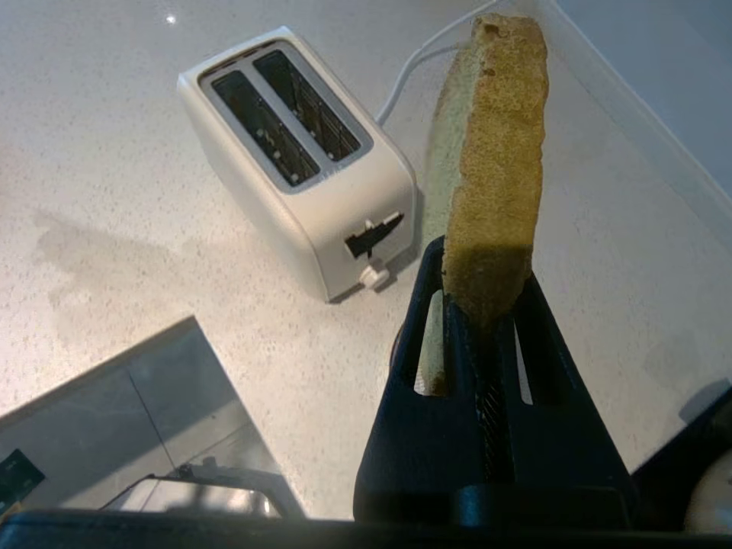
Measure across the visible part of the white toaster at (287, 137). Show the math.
Physical size ≈ 24.3 cm
Opposite edges: (222, 53), (385, 263)
Apparent size = √((385 − 222)² + (263 − 53)²) = 266 px
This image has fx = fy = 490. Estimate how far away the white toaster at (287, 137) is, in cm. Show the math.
Distance = focal length × physical size / apparent size = 490 × 24.3 / 266 = 44.8 cm
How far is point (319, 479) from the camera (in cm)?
47.7
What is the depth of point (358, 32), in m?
0.68
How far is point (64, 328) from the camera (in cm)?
49.4
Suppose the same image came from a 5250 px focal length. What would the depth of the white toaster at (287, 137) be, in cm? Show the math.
Distance = focal length × physical size / apparent size = 5250 × 24.3 / 266 = 479.6 cm
